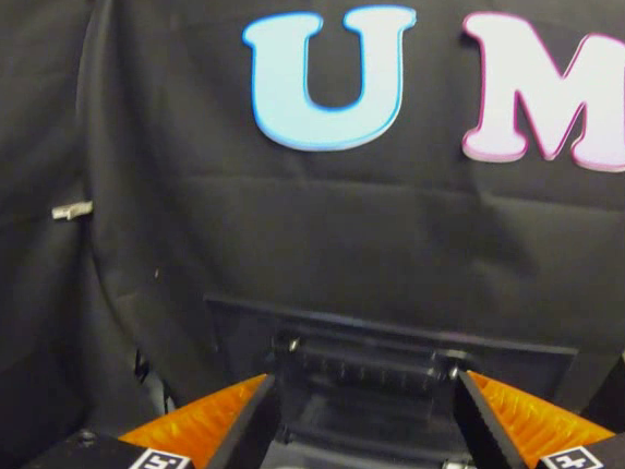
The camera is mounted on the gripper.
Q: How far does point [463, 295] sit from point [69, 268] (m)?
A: The actual distance between point [69, 268] and point [463, 295] is close to 0.945 meters.
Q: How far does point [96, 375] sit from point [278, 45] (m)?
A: The actual distance between point [278, 45] and point [96, 375] is close to 1.109 meters.
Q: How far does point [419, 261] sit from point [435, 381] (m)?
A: The actual distance between point [435, 381] and point [419, 261] is close to 0.396 meters.
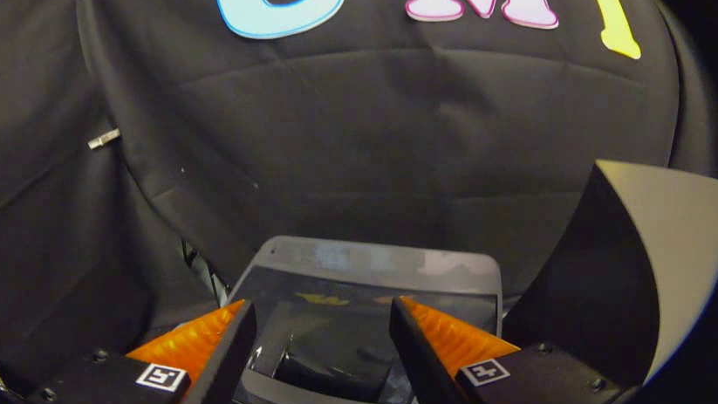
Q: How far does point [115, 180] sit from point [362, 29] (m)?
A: The actual distance between point [362, 29] and point [115, 180] is close to 0.860 meters.
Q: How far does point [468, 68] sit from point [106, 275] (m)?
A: The actual distance between point [106, 275] and point [468, 68] is close to 1.247 meters.
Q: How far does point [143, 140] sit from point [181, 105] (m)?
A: The actual distance between point [181, 105] and point [143, 140] is close to 0.211 meters.
